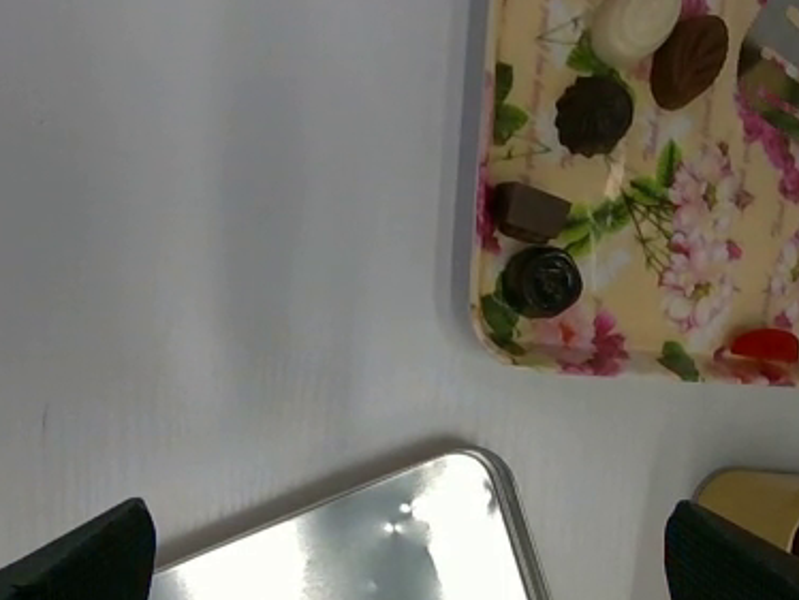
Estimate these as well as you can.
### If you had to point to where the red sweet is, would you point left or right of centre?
Right.

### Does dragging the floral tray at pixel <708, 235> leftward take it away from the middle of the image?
No.

